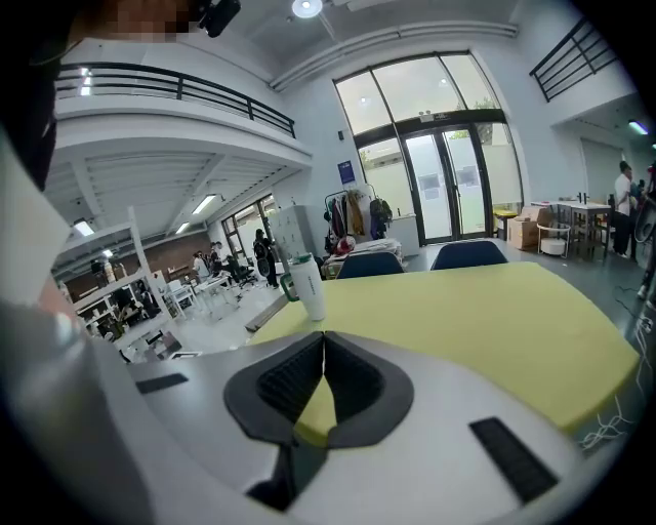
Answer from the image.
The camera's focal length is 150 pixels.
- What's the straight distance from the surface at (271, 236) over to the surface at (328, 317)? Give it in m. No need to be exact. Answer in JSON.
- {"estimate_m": 4.56}
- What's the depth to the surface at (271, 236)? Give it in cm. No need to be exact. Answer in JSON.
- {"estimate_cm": 465}
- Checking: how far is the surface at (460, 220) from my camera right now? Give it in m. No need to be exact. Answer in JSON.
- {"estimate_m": 2.55}
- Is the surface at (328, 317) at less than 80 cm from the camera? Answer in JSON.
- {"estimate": true}
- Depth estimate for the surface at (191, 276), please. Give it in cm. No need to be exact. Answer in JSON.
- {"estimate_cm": 451}
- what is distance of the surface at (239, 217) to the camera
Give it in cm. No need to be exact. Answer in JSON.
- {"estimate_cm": 483}
